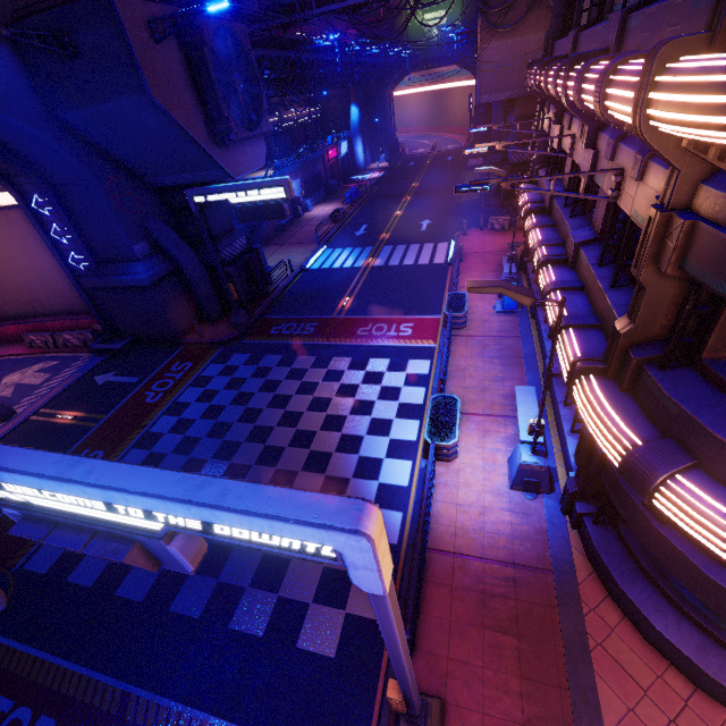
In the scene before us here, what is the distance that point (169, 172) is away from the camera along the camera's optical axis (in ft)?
58.2

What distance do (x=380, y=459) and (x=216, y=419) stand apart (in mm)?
7325

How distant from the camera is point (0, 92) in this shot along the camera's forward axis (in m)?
12.9

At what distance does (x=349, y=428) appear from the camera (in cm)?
1349

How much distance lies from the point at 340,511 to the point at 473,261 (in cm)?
2298

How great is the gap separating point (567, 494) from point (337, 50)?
29791 mm

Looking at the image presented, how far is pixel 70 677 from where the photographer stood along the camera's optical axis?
8492 mm

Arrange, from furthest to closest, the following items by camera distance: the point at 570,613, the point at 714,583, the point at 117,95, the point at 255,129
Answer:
1. the point at 255,129
2. the point at 117,95
3. the point at 570,613
4. the point at 714,583

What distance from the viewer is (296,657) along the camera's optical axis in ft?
26.8

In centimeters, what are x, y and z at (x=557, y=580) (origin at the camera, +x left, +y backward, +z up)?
(-451, -841, -503)

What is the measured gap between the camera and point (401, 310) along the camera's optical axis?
1994cm

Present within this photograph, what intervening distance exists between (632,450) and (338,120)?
64.5m

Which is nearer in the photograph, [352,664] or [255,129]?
[352,664]

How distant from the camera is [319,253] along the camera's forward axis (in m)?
28.9

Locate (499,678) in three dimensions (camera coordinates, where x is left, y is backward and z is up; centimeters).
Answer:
(-272, -722, -629)

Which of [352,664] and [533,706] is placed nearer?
[533,706]

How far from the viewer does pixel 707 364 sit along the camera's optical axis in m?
5.35

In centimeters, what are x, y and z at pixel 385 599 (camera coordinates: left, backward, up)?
(-20, -323, -210)

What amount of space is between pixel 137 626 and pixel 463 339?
14797 millimetres

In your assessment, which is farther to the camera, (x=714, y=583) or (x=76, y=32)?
(x=76, y=32)

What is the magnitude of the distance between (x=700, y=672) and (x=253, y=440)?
502 inches

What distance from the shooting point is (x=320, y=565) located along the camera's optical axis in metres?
9.69

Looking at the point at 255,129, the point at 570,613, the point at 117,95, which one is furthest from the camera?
the point at 255,129
